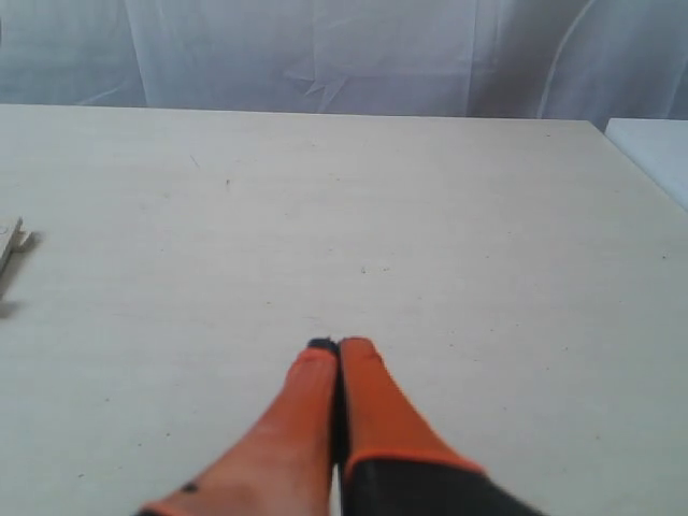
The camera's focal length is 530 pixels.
Input: Which one is closer up, the surface at <421, 320> or the surface at <440, 398>?
Output: The surface at <440, 398>.
Input: Say the depth of the surface at <61, 56>.
Output: Approximately 75.6 cm.
Input: Tell me how far into the scene the surface at <502, 341> sits, measured from the camera.
Output: Approximately 36.2 cm.
Input: Check whether the surface at <354, 214> lies at a greater depth than the surface at <427, 304>. Return a boolean.
Output: True
Input: In this picture, how far from the camera is the surface at <474, 347>?
Output: Approximately 35.7 cm.
Input: Tell me the distance between the surface at <474, 347> and the surface at <61, 56>.
Output: Approximately 70.9 cm.
